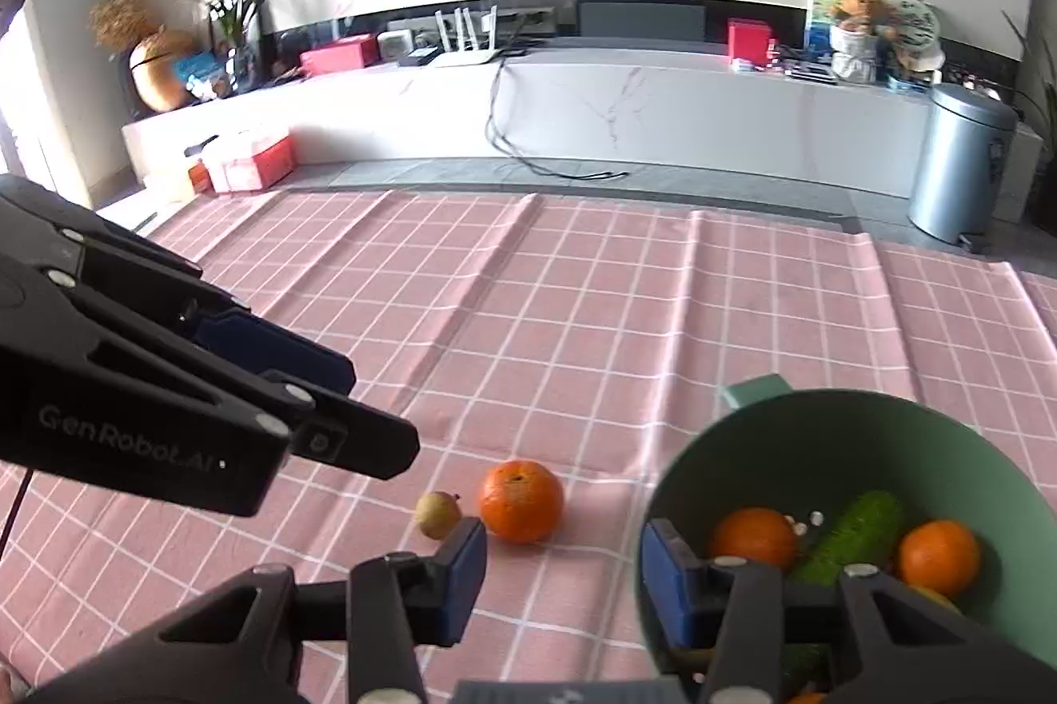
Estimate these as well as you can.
the loose orange width across = 4.4 cm
nearer to lens (the green bowl / the white TV bench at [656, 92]) = the green bowl
